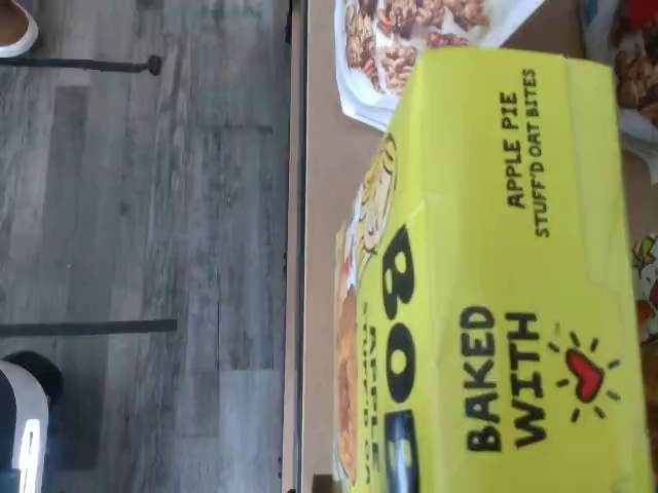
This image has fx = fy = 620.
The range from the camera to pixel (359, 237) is 209 mm.
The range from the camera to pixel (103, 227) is 1024 mm.
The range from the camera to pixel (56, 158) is 1051 mm.
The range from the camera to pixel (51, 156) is 1051 mm.
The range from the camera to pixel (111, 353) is 969 mm.
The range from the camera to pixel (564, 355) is 123 mm.
